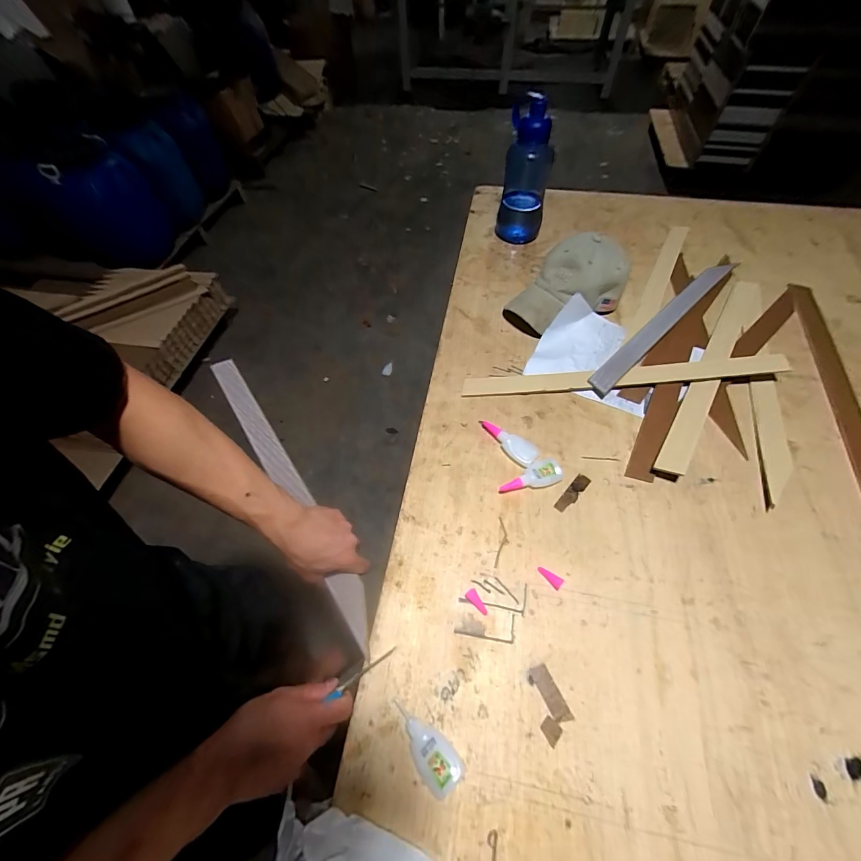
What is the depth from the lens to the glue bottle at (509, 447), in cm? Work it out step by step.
Edge pixels: (480, 421), (536, 460)
Actual size parallel to the image plane ≈ 11.2 cm
Apparent size = √((536 - 480)² + (460 - 421)²) = 68 px
Focal length ≈ 370 px
Depth = focal length · actual size / apparent size = 370 · 11.2 / 68 = 60.9 cm
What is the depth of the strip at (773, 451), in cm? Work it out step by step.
Edge pixels: (756, 380), (776, 504)
Actual size parallel to the image plane ≈ 20.4 cm
Apparent size = √((776 - 756)² + (504 - 380)²) = 126 px
Depth = focal length · actual size / apparent size = 370 · 20.4 / 126 = 59.9 cm
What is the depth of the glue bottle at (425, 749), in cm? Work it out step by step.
Edge pixels: (394, 701), (447, 795)
Actual size parallel to the image plane ≈ 11.7 cm
Apparent size = √((447 - 394)² + (795 - 701)²) = 108 px
Depth = focal length · actual size / apparent size = 370 · 11.7 / 108 = 40.1 cm
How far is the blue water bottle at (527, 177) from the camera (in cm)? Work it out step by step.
Edge pixels: (539, 92), (516, 244)
Actual size parallel to the image plane ≈ 34.9 cm
Apparent size = √((539 - 516)² + (244 - 92)²) = 154 px
Depth = focal length · actual size / apparent size = 370 · 34.9 / 154 = 83.9 cm
